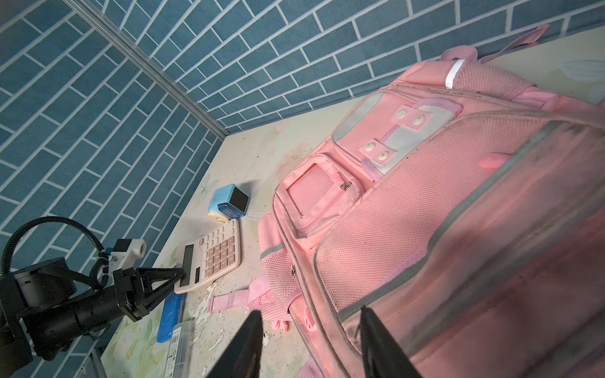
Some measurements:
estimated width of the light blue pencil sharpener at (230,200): 0.08 m
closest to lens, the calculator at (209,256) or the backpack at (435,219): the backpack
